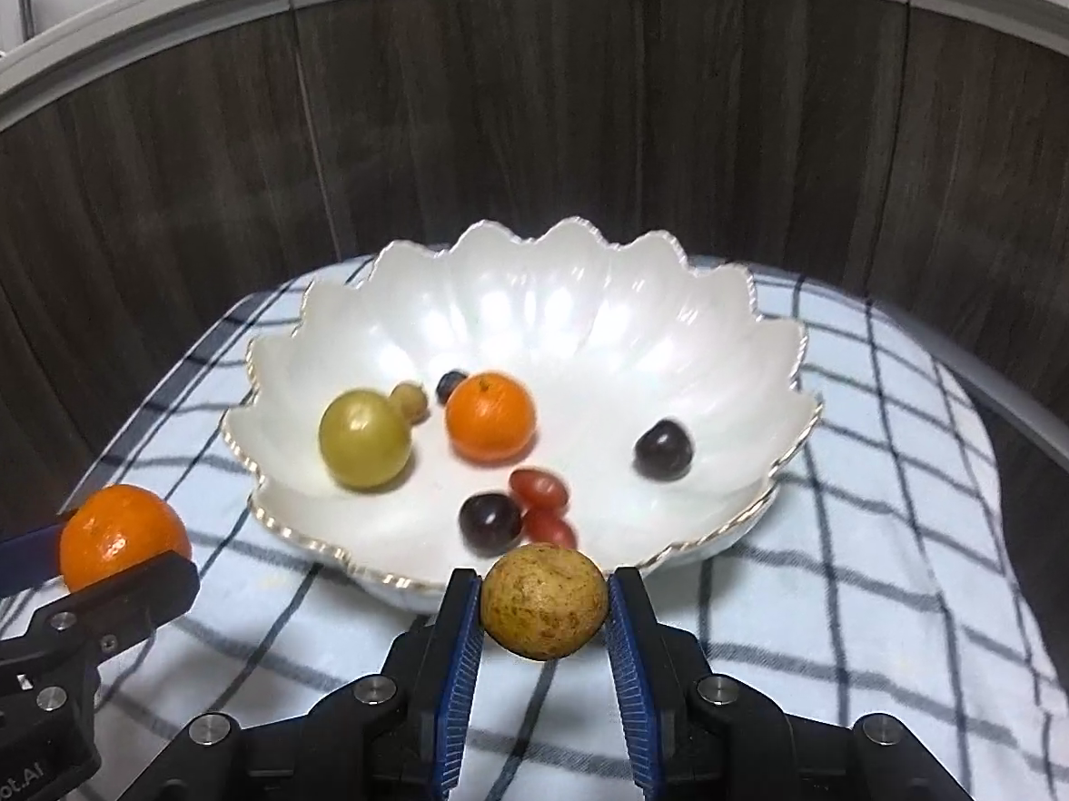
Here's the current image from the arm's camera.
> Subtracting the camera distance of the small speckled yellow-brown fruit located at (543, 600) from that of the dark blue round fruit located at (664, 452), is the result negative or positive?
Positive
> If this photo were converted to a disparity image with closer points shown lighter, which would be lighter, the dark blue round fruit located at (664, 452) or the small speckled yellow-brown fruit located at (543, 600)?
The small speckled yellow-brown fruit
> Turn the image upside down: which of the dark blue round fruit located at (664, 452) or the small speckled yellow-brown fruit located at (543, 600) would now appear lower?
The dark blue round fruit
